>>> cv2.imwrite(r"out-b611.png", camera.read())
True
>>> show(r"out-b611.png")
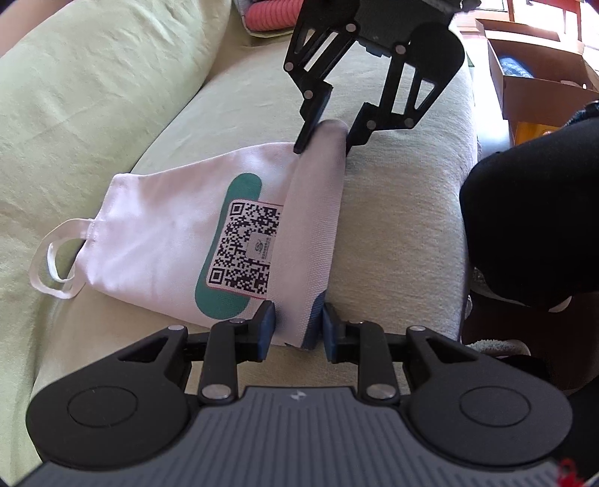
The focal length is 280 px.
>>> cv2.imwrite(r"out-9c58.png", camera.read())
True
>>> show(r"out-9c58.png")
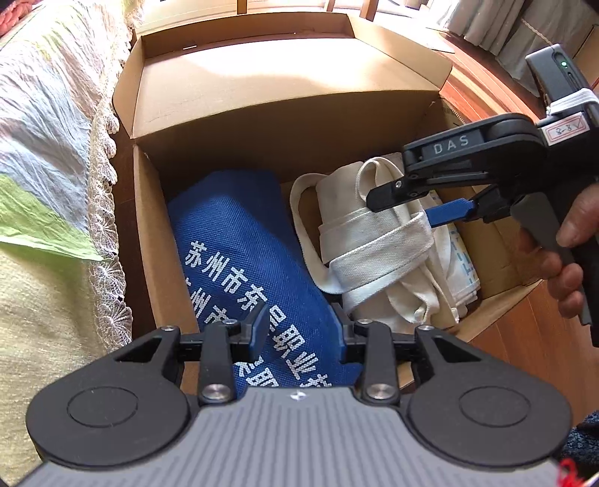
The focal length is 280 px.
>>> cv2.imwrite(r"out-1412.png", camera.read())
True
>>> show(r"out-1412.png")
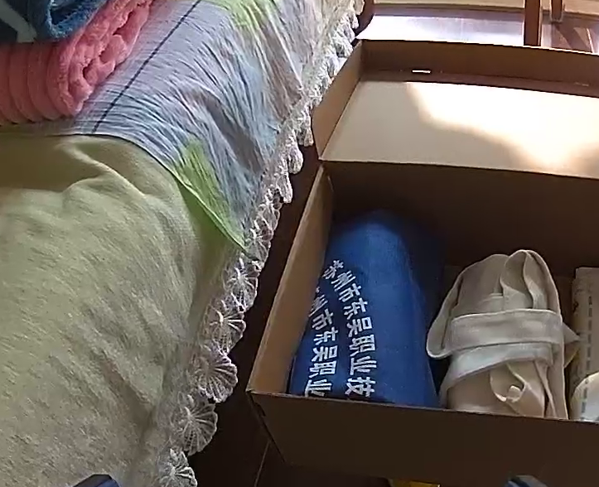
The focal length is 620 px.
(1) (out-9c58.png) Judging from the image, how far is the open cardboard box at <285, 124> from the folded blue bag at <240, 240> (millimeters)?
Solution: I get 113 mm.
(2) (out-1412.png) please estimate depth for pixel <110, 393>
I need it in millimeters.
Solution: 379 mm from the camera.
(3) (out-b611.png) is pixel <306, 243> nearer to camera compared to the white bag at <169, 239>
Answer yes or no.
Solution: Yes.
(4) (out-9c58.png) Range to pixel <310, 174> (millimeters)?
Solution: 277 mm or so.
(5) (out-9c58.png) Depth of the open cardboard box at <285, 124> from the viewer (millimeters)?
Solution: 226 mm.
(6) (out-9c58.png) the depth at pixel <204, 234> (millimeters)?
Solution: That's 181 mm.
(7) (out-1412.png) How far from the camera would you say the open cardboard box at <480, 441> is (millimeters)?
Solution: The open cardboard box at <480, 441> sits about 373 mm away.
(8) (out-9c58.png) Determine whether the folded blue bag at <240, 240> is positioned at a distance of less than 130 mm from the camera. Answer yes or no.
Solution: No.
